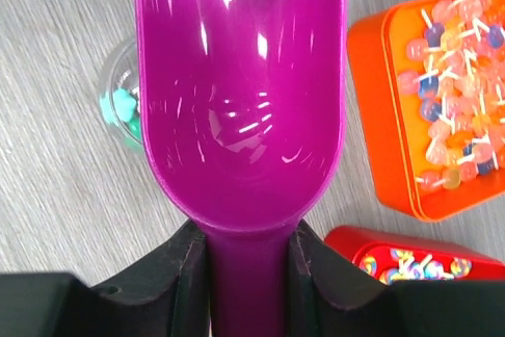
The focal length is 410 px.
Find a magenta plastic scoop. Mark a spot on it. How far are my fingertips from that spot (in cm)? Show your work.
Where the fingertips would meet: pixel (249, 220), depth ~ 14.9 cm
Magenta plastic scoop: pixel (240, 99), depth ~ 13.2 cm
Forward = object depth - fingertip depth = 13.2 - 14.9 = -1.7 cm
Right of the fingertips ~ -0.3 cm
Down from the fingertips ~ -4.1 cm
Straight-line distance = sqrt(forward**2 + right**2 + down**2) = sqrt((-1.7)**2 + (-0.3)**2 + (-4.1)**2) = 4.4 cm
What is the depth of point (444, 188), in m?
0.413
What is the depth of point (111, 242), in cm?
32.1
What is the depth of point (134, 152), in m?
0.317
